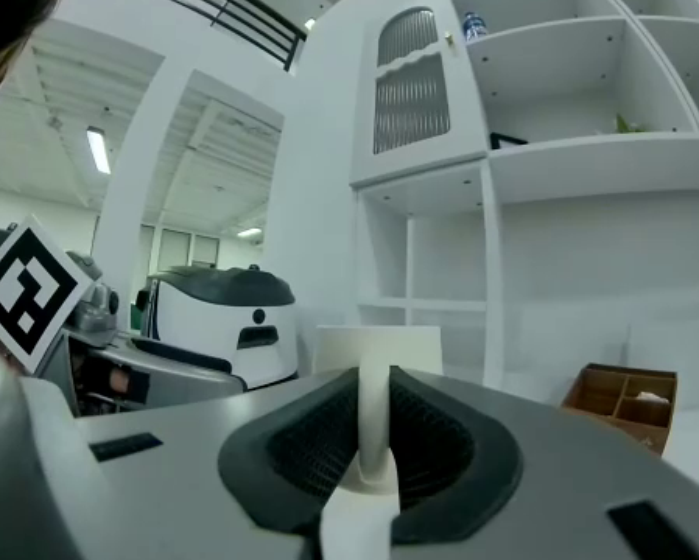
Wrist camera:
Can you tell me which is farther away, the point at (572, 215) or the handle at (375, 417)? The point at (572, 215).
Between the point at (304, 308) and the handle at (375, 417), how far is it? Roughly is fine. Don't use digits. One thousand eighty-seven millimetres.
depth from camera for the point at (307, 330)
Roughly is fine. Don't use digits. One thousand one hundred thirty-eight millimetres.
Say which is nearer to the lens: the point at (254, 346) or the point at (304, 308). The point at (254, 346).
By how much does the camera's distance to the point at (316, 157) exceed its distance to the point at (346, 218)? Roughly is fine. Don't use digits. Two hundred millimetres.
